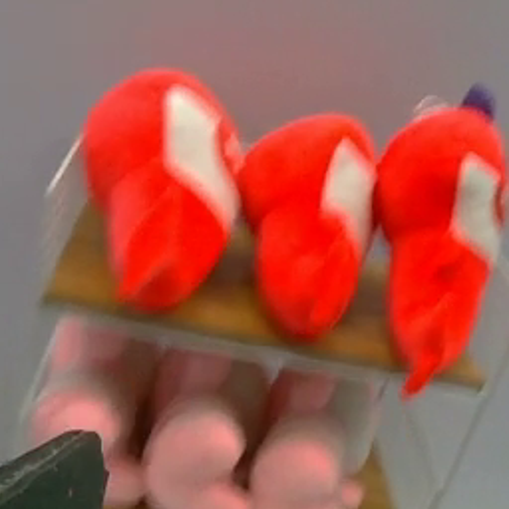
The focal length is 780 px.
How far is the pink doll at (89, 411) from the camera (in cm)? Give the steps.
Physical size ≈ 6.9 cm
Edge pixels: (35, 407), (136, 416)
Apparent size = √((136 - 35)² + (416 - 407)²) = 101 px
Distance from the camera = focal length · physical size / apparent size = 780 · 6.9 / 101 = 53.3 cm
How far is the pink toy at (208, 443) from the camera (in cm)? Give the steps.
Physical size ≈ 6.8 cm
Edge pixels: (147, 437), (246, 448)
Apparent size = √((246 - 147)² + (448 - 437)²) = 100 px
Distance from the camera = focal length · physical size / apparent size = 780 · 6.8 / 100 = 53.0 cm
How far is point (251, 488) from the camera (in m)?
0.544
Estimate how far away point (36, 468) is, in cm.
11.9
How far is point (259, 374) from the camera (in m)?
0.581
